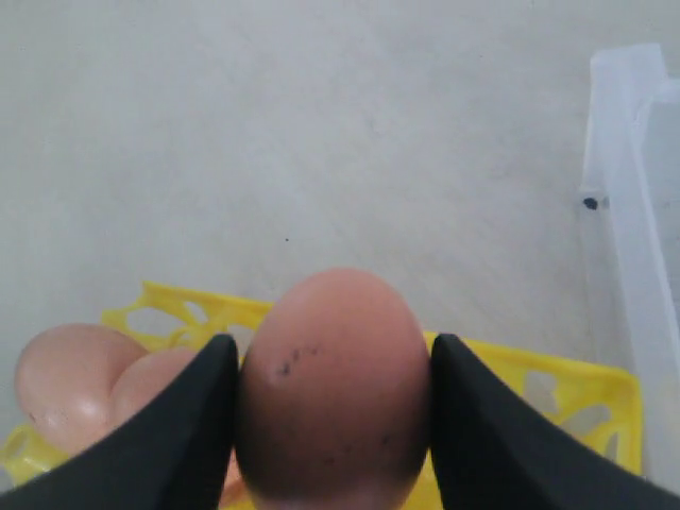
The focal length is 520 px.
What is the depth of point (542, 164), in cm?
24.5
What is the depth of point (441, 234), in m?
0.240
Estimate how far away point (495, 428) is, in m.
0.082
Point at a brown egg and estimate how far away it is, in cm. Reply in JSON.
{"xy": [334, 404], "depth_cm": 9.2}
